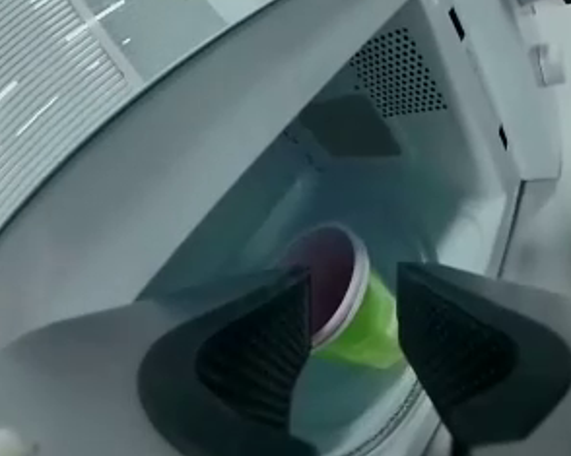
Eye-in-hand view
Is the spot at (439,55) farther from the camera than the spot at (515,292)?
Yep.
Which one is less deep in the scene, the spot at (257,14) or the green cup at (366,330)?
The spot at (257,14).
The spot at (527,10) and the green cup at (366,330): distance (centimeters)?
24.6 cm.
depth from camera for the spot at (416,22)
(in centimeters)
12.4 cm.
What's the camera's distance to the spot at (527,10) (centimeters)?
12.3 cm.
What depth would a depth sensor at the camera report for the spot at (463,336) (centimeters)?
6.8 cm.
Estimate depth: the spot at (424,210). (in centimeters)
24.2 cm.
